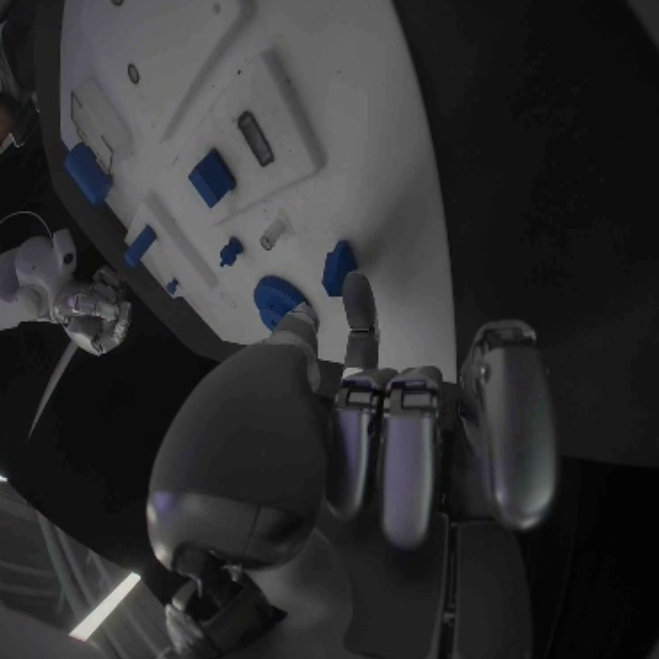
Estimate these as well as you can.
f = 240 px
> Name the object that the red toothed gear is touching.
The gear is blue, not red; a robot finger seems to touch it.
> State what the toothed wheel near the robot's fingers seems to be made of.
Probably plastic.
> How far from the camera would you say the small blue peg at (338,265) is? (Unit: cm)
12.7 cm from the camera.
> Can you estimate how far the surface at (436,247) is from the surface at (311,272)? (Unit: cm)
Just about 8.6 cm.
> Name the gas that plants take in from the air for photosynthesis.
Carbon dioxide
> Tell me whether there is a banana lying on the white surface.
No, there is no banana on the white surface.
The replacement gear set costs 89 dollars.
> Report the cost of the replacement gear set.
89 dollars
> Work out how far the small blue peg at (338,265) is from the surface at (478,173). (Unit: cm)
Just about 7.7 cm.
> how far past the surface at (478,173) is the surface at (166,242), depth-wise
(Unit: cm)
That's about 12.4 cm.
